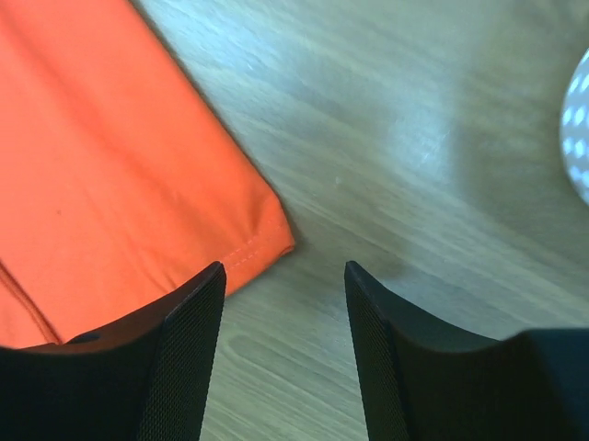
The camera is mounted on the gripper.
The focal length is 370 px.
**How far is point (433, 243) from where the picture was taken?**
Roughly 17 centimetres.

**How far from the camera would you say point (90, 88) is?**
Close to 18 centimetres.

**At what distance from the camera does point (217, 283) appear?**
Roughly 14 centimetres from the viewpoint.

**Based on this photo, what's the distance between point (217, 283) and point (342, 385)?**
Best guess: 11 centimetres.

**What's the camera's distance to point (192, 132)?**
18 centimetres, roughly.

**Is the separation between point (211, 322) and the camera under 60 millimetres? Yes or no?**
No

